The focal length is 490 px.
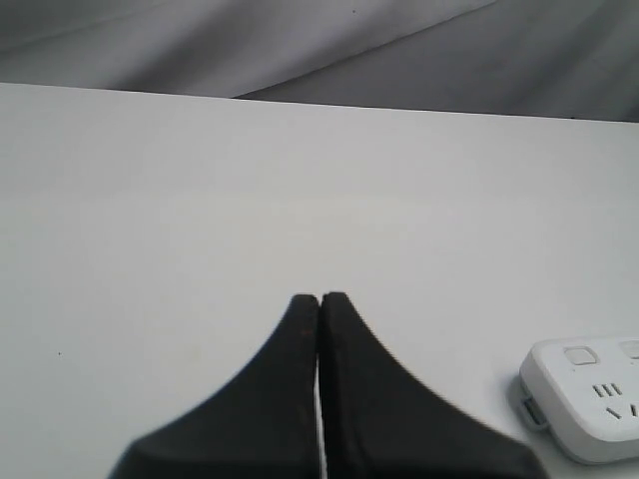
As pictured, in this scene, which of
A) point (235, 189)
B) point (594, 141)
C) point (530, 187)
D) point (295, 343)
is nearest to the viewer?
point (295, 343)

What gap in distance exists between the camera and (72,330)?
0.337 metres

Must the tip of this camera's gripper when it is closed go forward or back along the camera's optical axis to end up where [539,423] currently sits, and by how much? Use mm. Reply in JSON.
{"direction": "forward", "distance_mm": 162}

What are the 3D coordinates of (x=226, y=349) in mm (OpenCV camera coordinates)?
(-62, 90, 334)

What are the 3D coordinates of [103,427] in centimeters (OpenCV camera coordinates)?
(-12.2, 11.9, 28.2)

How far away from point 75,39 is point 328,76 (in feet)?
1.510

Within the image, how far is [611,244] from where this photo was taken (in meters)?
0.484

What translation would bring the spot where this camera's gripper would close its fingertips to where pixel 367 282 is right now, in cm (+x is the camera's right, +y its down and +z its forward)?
(4.0, 2.2, 28.4)

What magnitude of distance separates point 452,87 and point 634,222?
58.1 centimetres

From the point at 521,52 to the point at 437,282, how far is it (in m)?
0.774

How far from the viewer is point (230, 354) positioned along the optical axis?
1.087 ft

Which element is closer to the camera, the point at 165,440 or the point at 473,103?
the point at 165,440

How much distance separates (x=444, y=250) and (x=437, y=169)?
162mm

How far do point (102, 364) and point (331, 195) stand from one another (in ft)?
0.901

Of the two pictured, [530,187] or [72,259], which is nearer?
[72,259]

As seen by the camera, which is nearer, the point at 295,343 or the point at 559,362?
the point at 295,343

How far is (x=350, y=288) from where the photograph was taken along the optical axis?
15.59 inches

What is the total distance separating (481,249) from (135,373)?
31.3cm

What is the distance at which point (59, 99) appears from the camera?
639mm

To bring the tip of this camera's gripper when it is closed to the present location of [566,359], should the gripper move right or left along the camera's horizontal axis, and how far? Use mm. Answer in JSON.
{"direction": "right", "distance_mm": 146}

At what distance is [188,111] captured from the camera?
651 mm

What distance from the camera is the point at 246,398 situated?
71mm

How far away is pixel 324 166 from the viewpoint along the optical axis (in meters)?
0.565

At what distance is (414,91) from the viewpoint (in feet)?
3.368

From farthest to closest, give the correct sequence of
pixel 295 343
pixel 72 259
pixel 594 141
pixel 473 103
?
pixel 473 103
pixel 594 141
pixel 72 259
pixel 295 343

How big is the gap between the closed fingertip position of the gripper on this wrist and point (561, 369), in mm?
224

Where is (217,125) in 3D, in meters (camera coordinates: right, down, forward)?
(-0.128, -0.117, 0.626)
